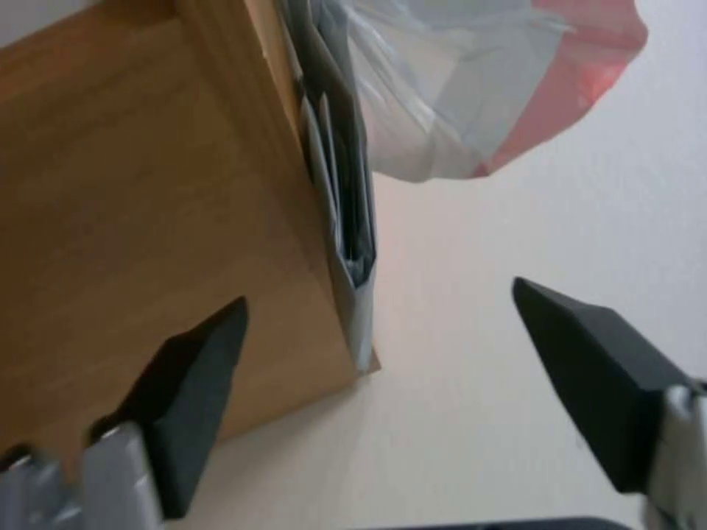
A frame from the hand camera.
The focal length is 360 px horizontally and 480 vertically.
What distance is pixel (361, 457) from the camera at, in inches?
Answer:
It's 14.1 in away.
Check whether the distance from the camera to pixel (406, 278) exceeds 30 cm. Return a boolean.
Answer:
true
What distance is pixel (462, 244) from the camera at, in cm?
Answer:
I'd estimate 39.8 cm.
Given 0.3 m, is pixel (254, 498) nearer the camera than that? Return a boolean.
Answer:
false
